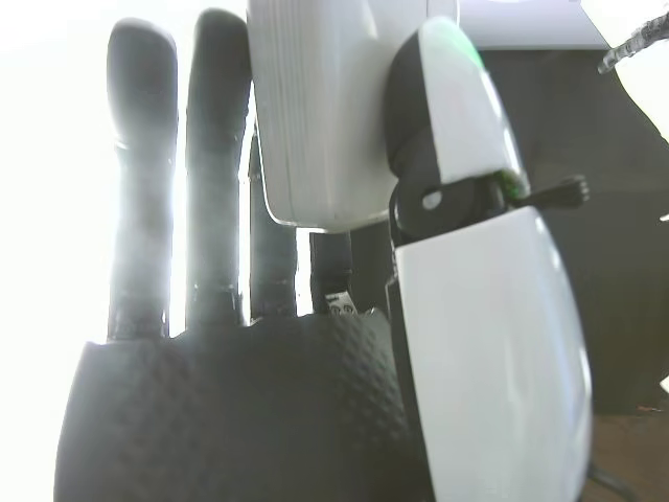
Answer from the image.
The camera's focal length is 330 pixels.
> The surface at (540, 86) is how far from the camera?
approximately 64.4 cm
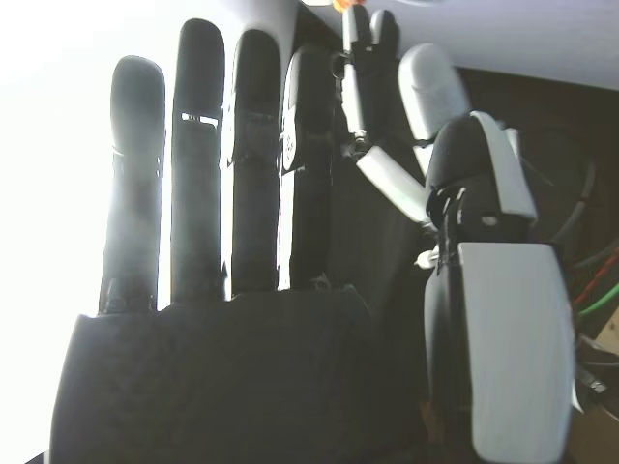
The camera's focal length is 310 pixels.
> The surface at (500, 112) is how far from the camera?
approximately 66.0 cm
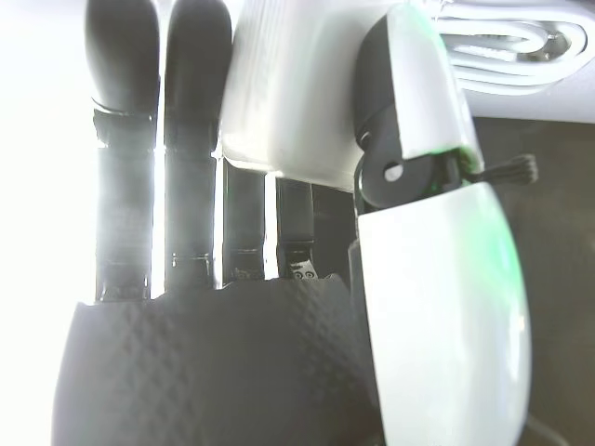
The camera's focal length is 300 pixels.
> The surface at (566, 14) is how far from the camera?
approximately 15.2 cm
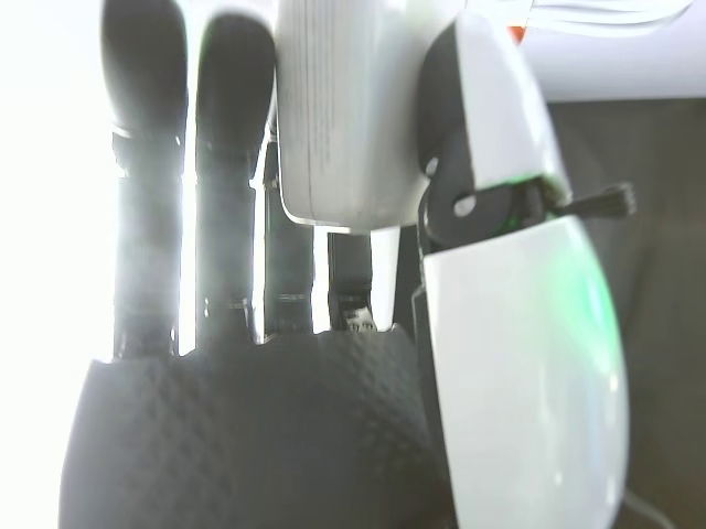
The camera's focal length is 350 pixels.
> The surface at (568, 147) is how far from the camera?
approximately 58.3 cm
